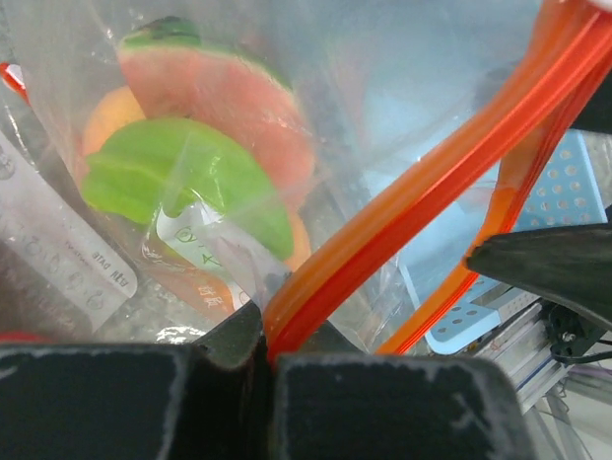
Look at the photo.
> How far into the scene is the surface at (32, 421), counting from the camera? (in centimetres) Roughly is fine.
3 centimetres.
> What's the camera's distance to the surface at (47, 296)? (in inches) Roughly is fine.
10 inches.
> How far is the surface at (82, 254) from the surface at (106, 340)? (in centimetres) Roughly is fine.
6 centimetres.
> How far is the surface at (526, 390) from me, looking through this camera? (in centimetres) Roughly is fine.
40 centimetres.
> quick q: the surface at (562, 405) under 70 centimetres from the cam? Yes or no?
No.
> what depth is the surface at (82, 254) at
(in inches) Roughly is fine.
10 inches.
